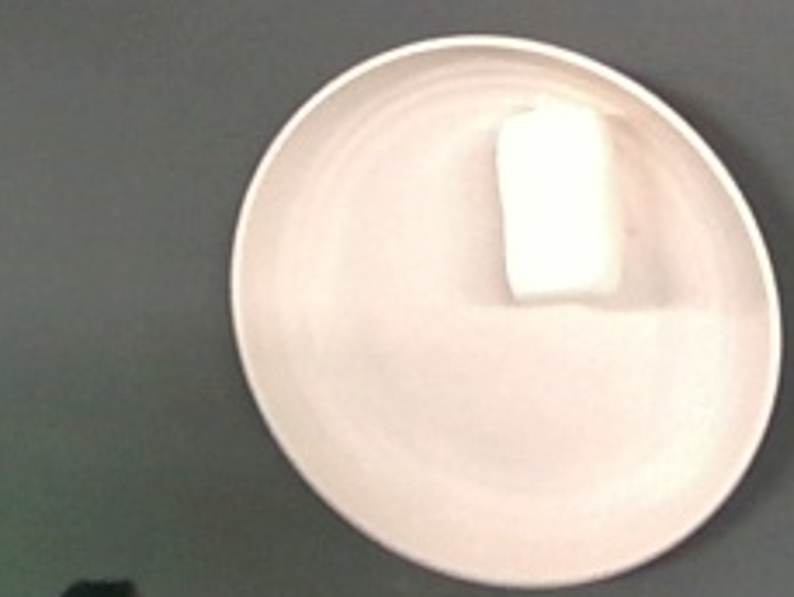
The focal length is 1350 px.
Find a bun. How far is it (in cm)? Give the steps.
Position in the image: (559, 206)
Opposite edges: (551, 98), (567, 298)
Apparent span = sqrt((567 - 551)^2 + (298 - 98)^2) = 201 px
Actual span ≈ 6.6 cm
Depth = focal length * actual span / apparent span = 1350 * 6.6 / 201 = 44.3 cm
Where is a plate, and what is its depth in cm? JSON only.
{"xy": [455, 432], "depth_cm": 49.2}
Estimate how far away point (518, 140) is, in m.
0.428
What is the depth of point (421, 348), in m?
0.489
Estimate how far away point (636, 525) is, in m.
0.469
